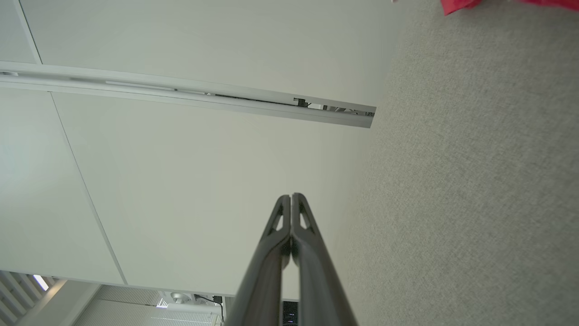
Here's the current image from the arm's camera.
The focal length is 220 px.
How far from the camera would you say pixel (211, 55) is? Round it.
62 cm.
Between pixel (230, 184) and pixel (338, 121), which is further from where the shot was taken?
The more distant is pixel (230, 184).
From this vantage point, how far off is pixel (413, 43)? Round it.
It's roughly 28 cm from the lens.
